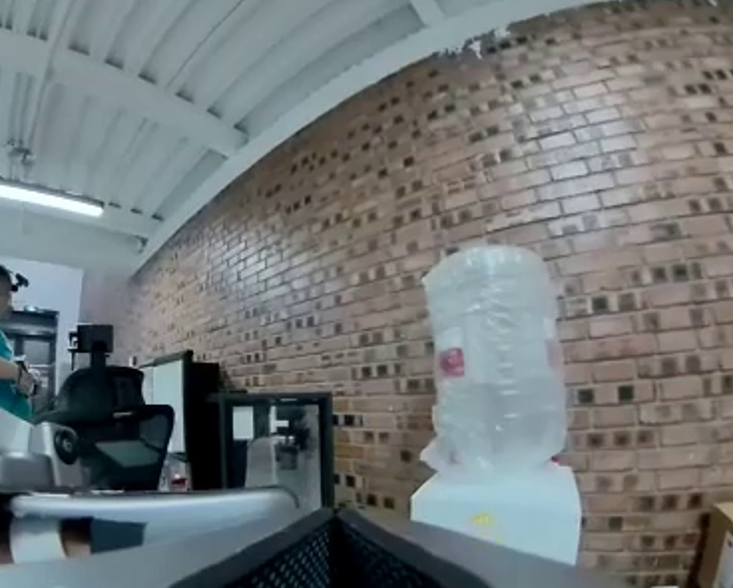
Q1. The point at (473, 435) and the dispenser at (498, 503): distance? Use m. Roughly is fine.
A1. 0.13

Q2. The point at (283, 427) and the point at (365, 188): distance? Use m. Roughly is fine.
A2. 0.96

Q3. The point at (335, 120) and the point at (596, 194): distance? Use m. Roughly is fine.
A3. 1.16

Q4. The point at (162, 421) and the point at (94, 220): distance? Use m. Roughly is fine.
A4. 2.62

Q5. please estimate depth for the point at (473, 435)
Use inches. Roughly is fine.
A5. 19

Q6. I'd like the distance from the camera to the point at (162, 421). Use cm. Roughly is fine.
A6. 82

